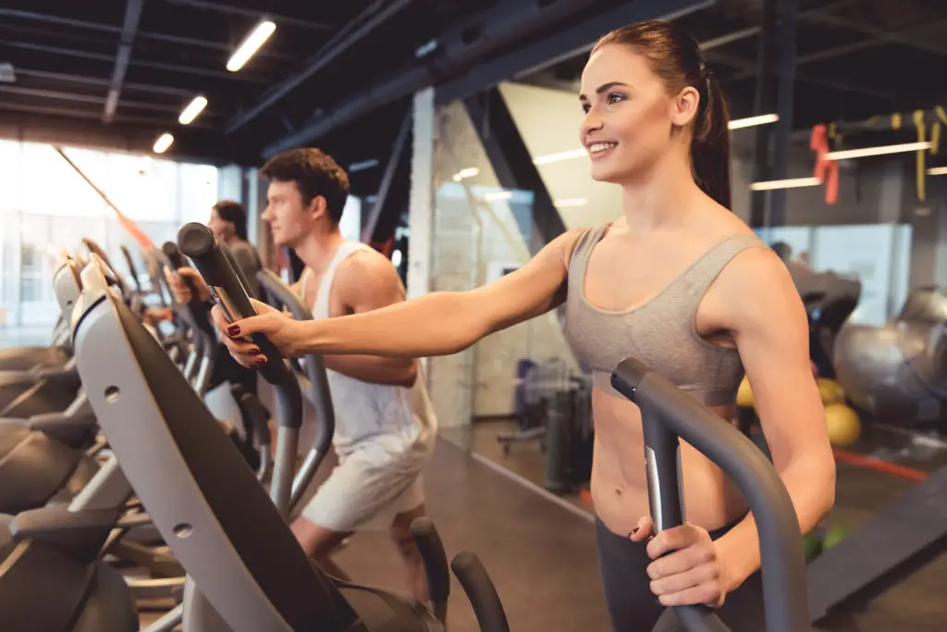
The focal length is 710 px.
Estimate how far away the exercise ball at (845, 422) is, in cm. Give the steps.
Endpoints: (842, 403), (842, 446)
True size ≈ 18.6 cm
Apparent size = 446 − 403 = 43 px
Depth = focal length × true size ÷ apparent size = 710 × 18.6 ÷ 43 = 307.1 cm
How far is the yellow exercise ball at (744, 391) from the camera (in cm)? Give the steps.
Endpoints: (745, 375), (745, 407)
True size ≈ 12.7 cm
Apparent size = 407 − 375 = 32 px
Depth = focal length × true size ÷ apparent size = 710 × 12.7 ÷ 32 = 281.8 cm
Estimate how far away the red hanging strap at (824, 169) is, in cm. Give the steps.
Endpoints: (819, 124), (830, 204)
True size ≈ 39.3 cm
Apparent size = √((830 − 819)² + (204 − 124)²) = 81 px
Depth = focal length × true size ÷ apparent size = 710 × 39.3 ÷ 81 = 344.5 cm
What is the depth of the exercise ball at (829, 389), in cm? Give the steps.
Endpoints: (816, 378), (845, 401)
True size ≈ 16.0 cm
Apparent size = √((845 − 816)² + (401 − 378)²) = 37 px
Depth = focal length × true size ÷ apparent size = 710 × 16.0 ÷ 37 = 307.0 cm
